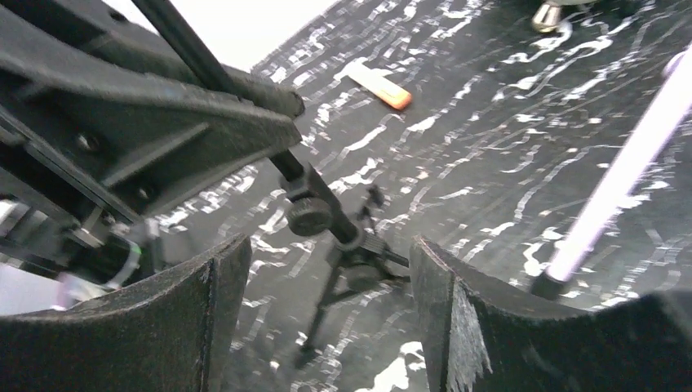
If you convert top-origin pixel y to y-up coordinates using y' = height - y, which has the larger y', the orange marker at x=390, y=93 or the black mic tripod at x=359, y=256? Answer in JSON. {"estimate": "the orange marker"}
If the gripper moved sideways into the orange marker at x=390, y=93, which side of the gripper, left or right, would trail behind the contact, as the camera sees it? Answer in JSON. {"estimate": "left"}
